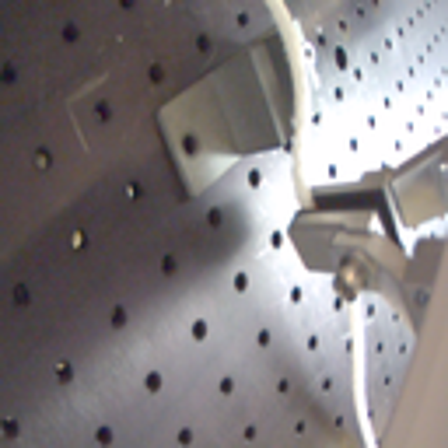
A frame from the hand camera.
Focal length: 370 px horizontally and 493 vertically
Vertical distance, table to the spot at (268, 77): 29 mm
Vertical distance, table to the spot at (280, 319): 0 mm
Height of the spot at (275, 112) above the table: 29 mm
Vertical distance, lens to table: 126 mm
